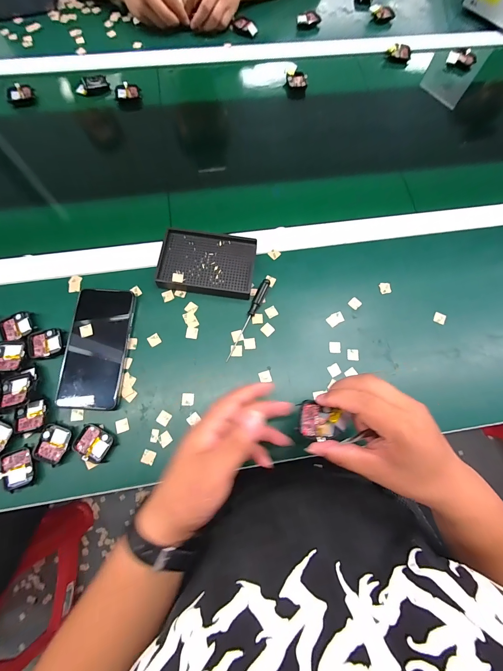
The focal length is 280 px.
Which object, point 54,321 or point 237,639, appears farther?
point 54,321

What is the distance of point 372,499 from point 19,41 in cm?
101.5

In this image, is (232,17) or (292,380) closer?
(292,380)

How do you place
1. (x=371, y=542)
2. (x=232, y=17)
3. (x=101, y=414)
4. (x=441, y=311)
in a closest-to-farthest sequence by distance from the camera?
(x=371, y=542)
(x=101, y=414)
(x=441, y=311)
(x=232, y=17)

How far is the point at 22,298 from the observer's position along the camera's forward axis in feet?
1.303

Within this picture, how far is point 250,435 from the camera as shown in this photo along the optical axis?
0.800 ft

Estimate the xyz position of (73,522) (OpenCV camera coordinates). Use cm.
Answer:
(-54.4, 57.1, 85.7)

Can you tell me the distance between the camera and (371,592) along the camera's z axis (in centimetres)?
21.2

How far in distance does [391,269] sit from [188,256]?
12.12 inches

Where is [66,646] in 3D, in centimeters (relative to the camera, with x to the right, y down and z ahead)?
(-16.0, 27.0, 24.4)

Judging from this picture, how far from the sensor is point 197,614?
0.207m

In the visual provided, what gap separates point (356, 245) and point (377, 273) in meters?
0.056

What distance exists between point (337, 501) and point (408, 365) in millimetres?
209

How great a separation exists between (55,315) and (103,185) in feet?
1.447

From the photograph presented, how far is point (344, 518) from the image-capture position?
0.942 feet

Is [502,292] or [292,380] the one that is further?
[502,292]

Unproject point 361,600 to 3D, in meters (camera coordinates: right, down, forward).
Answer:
(0.081, 0.194, 0.205)

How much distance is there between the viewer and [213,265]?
0.412 m

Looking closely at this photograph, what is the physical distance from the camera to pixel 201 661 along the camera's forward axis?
6.90 inches

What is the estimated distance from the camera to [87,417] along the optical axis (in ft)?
1.189

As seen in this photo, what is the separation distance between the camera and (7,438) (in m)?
0.347

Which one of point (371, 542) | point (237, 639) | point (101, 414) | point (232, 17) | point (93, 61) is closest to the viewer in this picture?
point (237, 639)

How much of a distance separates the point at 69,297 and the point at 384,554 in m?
0.479
